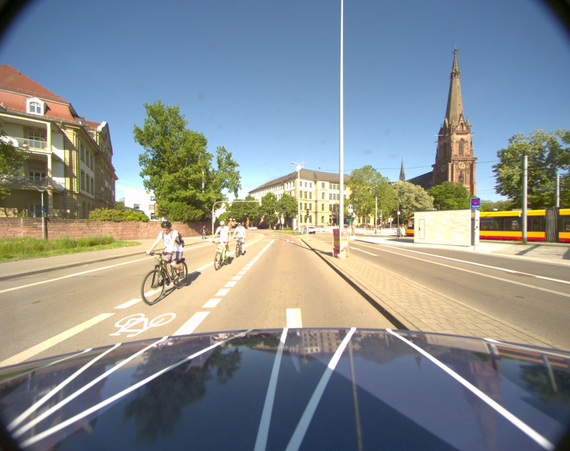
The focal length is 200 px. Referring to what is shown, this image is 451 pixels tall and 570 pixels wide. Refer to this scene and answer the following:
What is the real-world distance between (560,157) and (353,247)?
47.3m

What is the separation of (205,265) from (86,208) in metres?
35.6

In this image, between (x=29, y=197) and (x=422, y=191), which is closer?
(x=29, y=197)

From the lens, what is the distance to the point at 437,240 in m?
16.4

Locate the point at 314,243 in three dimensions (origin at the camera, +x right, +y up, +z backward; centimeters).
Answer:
(242, -136, -1697)

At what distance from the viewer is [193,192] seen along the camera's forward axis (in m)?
27.6

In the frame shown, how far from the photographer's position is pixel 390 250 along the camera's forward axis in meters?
13.7

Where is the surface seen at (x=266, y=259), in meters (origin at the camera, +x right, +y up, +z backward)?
(-1.04, -1.65, -10.44)

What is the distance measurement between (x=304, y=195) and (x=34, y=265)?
232 feet

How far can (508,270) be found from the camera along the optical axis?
7.78 metres

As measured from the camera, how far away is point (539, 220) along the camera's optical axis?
19280 millimetres

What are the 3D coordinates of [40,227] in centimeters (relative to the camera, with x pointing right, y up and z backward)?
(-2167, -1, -1766)

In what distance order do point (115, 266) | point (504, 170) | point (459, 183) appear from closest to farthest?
point (115, 266) → point (504, 170) → point (459, 183)

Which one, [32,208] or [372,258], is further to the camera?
[32,208]

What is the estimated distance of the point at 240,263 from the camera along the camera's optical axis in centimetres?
945

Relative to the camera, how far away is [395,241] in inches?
803

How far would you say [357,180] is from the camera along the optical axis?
63.3 meters

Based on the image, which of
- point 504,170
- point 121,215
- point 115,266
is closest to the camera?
point 115,266

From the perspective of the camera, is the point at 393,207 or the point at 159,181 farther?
the point at 393,207

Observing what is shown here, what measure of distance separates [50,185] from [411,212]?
78.3m

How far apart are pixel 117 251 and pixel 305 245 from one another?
13.3 m

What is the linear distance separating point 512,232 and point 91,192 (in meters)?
58.9

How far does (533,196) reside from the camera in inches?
1402
